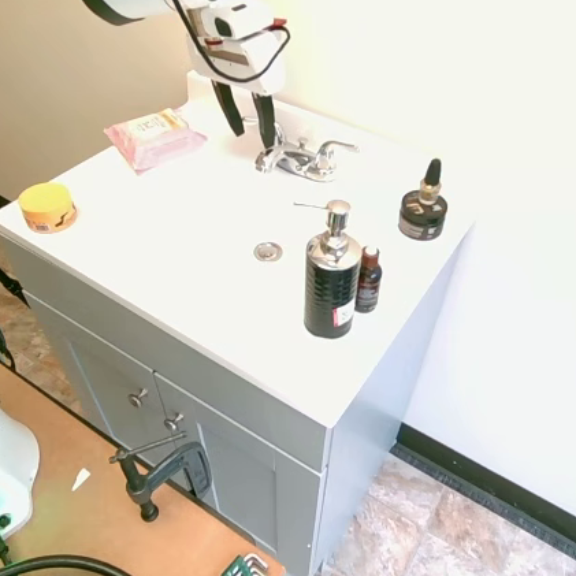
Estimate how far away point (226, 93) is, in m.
0.852
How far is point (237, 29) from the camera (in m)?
0.686
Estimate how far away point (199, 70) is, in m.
0.851
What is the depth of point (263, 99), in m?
0.782
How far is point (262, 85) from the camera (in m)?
0.735
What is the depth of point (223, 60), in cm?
77.8
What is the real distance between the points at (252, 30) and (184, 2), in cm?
9.9
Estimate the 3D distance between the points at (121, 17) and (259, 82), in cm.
18.7
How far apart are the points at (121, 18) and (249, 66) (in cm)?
16.9
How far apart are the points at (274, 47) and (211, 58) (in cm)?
13.0
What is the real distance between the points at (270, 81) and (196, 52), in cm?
17.3
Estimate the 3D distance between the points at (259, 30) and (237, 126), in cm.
20.0
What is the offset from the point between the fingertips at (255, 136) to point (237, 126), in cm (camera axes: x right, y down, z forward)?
-3.1, -2.0, 1.8
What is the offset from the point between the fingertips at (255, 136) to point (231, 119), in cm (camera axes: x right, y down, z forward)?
-3.9, -2.8, 0.6
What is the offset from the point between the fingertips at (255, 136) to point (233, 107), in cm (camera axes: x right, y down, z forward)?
-3.5, -4.6, -0.2
